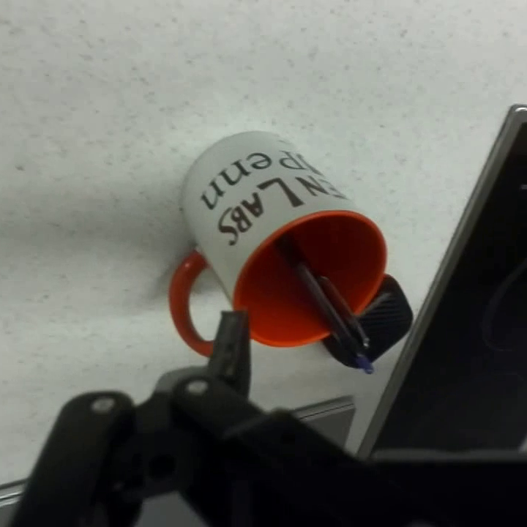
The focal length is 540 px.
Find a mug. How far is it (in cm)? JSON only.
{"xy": [258, 198], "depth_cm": 25.6}
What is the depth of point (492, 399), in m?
0.62
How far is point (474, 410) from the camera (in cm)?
62.2
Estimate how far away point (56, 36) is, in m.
0.25
